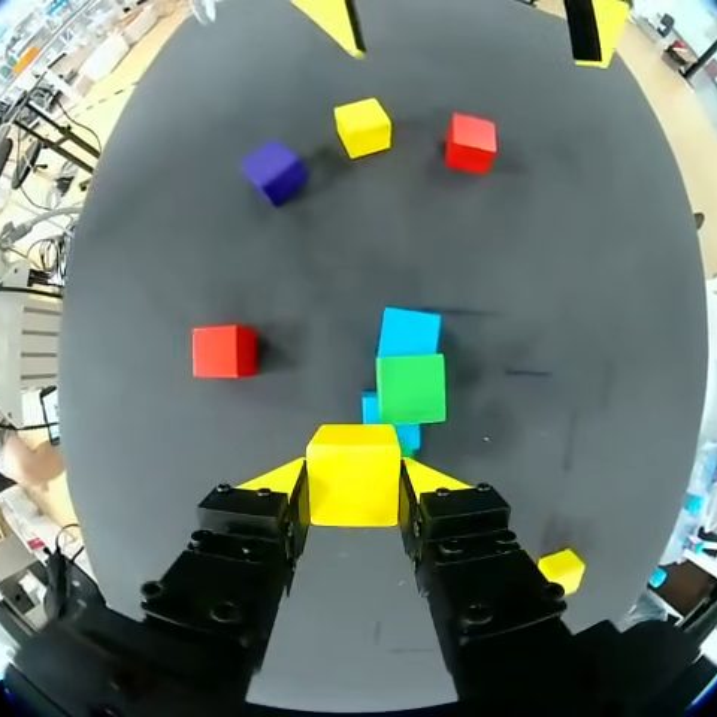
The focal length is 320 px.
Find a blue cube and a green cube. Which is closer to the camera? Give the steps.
Blue cube: pixel (410, 332), depth ≈ 16.4 cm
Green cube: pixel (410, 380), depth ≈ 13.4 cm
Depths: 13.4 < 16.4
Answer: green cube
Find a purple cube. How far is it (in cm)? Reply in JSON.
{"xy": [277, 172], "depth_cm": 16.8}
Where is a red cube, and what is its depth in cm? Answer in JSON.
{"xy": [224, 350], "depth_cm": 16.7}
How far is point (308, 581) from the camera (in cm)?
19.3
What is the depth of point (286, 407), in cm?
19.5
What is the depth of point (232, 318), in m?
0.20
